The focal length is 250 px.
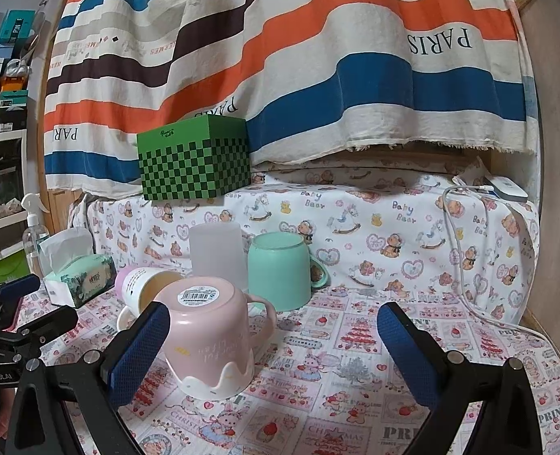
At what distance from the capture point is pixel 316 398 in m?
0.180

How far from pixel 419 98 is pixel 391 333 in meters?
0.357

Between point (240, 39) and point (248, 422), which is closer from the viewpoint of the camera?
point (248, 422)

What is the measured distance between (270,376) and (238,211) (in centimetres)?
25.8

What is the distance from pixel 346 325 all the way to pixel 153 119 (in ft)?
1.844

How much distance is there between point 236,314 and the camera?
179 millimetres

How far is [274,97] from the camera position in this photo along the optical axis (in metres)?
0.358

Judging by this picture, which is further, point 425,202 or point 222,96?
point 222,96

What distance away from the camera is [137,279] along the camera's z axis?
0.855 ft

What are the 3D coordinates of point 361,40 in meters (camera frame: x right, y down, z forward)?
(0.094, -0.215, 0.216)

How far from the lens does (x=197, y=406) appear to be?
6.64 inches

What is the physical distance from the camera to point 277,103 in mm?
360

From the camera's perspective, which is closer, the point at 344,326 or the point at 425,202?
the point at 344,326

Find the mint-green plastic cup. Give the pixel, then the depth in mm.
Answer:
[280,270], 312 mm

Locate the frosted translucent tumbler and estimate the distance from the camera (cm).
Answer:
(215, 252), 35.7 cm

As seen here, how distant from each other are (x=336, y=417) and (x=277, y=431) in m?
0.049

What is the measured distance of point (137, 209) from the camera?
1.569 feet

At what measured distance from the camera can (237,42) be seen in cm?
39.2

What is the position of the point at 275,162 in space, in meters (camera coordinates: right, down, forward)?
(-0.007, -0.114, 0.427)
